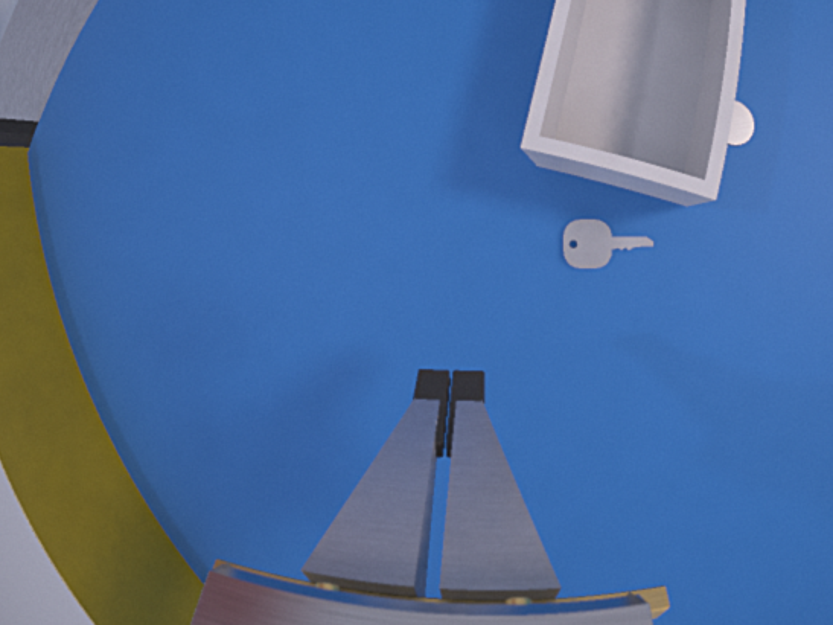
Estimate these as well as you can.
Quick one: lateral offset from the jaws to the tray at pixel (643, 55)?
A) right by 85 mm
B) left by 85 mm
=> A
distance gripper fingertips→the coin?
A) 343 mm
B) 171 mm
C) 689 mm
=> B
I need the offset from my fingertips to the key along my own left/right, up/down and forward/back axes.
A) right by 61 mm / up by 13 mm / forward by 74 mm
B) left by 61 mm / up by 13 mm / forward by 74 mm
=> A
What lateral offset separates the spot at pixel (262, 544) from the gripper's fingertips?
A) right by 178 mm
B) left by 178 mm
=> B
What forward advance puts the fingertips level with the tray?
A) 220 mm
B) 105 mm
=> B
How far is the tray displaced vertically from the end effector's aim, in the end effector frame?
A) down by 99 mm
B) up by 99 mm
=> B
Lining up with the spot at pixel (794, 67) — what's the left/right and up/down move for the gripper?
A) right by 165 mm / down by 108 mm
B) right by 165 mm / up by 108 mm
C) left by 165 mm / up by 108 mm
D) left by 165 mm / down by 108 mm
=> B
